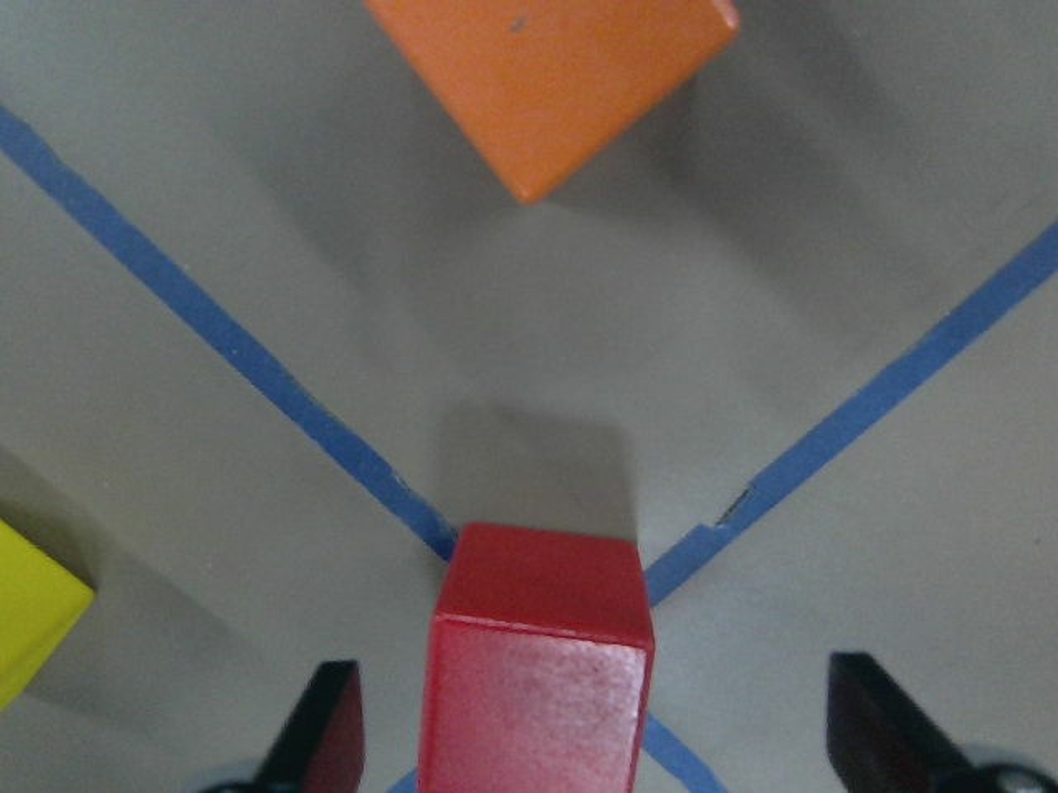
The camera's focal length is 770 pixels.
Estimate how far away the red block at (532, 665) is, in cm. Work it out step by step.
True size ≈ 4.8 cm
Edge pixels: (428, 655), (648, 676)
Size in pixels = √((648 − 428)² + (676 − 655)²) = 221 px
Depth = focal length × true size ÷ size in pixels = 770 × 4.8 ÷ 221 = 16.7 cm
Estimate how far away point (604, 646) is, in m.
0.16
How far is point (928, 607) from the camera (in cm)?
21.1
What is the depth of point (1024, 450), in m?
0.20
